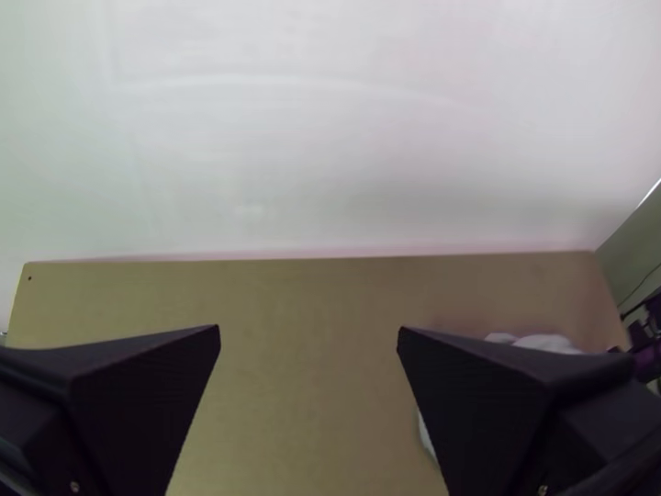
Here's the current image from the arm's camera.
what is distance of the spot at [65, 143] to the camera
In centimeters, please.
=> 22.4
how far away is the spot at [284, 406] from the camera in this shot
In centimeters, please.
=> 31.8
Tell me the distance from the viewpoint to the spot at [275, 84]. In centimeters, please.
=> 24.7
